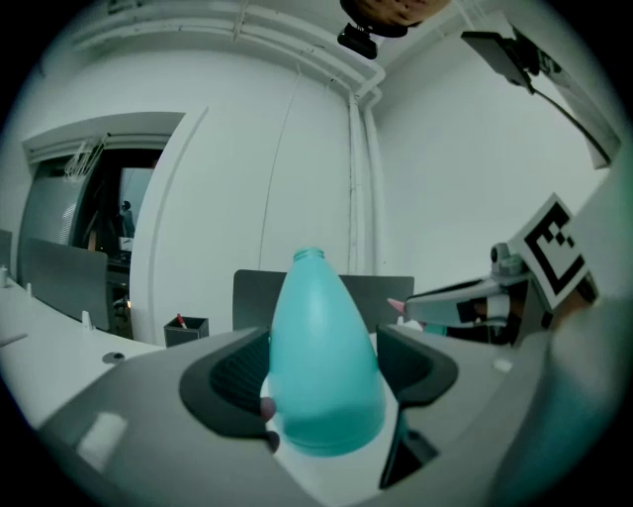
Input: I'd like the distance from the camera to the spot at column 424, row 168. (Unit: cm) A rough figure will do. Return JSON.
Output: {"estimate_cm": 76}
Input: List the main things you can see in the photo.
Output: In view are a teal bottle, dark gripper jaws, a second gripper with a square marker, a dark pen holder, grey panels, white pipes and a window or doorway in a white wall.
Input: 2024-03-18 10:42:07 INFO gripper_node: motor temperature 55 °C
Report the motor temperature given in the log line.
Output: 55 °C
Input: Which sits in front relative to the camera, the teal spray bottle at column 321, row 357 or the spot at column 355, row 250? Return JSON.
Output: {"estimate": "teal spray bottle at column 321, row 357"}
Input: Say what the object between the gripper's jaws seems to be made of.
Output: It seems to be made of plastic.
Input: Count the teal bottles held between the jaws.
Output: Just one.
